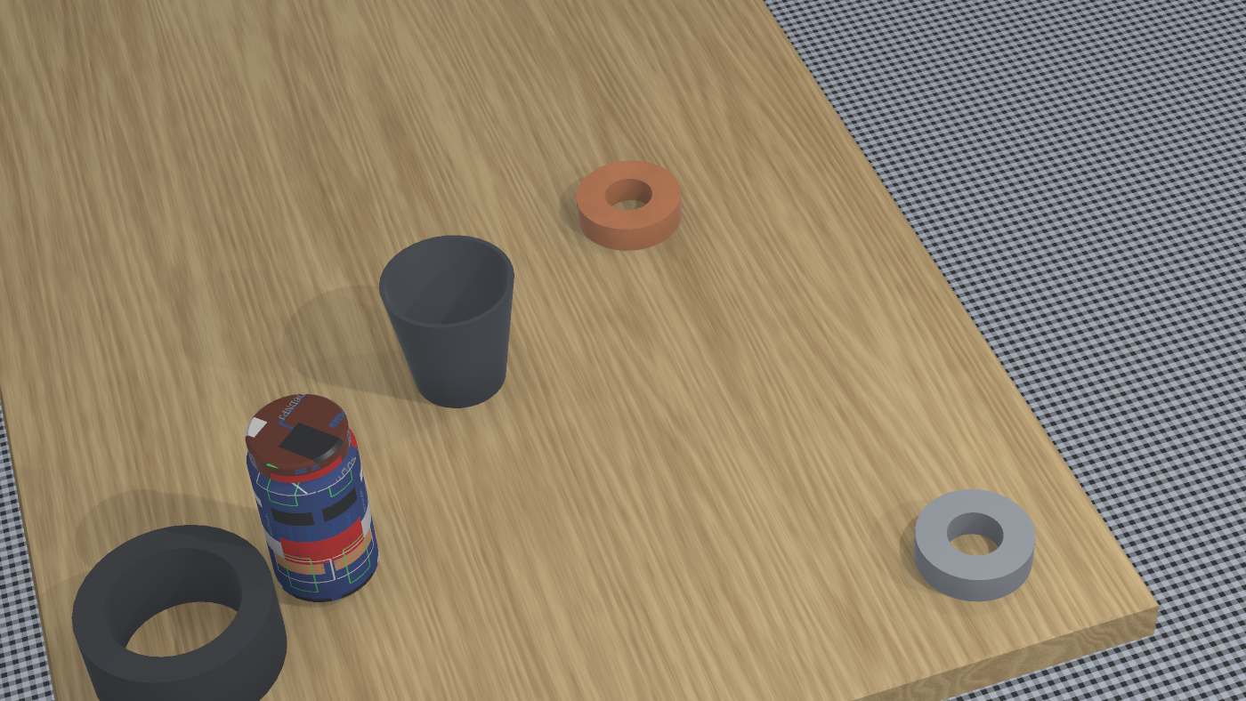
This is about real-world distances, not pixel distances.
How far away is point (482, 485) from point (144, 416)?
8.88 inches

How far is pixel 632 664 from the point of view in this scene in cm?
122.4

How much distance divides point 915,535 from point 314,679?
347 millimetres

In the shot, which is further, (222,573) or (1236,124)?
(1236,124)

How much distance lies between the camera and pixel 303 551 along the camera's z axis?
48.34 inches

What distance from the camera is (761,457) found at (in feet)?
4.358

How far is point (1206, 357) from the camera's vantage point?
8.533ft

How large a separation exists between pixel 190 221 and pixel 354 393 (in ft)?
0.697

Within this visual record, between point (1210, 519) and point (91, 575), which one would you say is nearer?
point (91, 575)

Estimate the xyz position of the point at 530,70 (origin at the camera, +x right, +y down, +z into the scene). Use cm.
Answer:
(-6.7, -20.4, 161.0)

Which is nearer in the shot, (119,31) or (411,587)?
(411,587)

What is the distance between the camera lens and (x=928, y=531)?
1.256 m

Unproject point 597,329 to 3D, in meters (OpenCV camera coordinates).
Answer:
(-0.016, -0.013, 1.414)

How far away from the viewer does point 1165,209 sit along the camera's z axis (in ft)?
9.148

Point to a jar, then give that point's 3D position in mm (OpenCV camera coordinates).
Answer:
(311, 497), at (-169, 80, 1197)

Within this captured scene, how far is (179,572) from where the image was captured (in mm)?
1252

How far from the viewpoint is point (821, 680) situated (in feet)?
3.968

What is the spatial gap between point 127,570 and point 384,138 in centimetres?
44.4
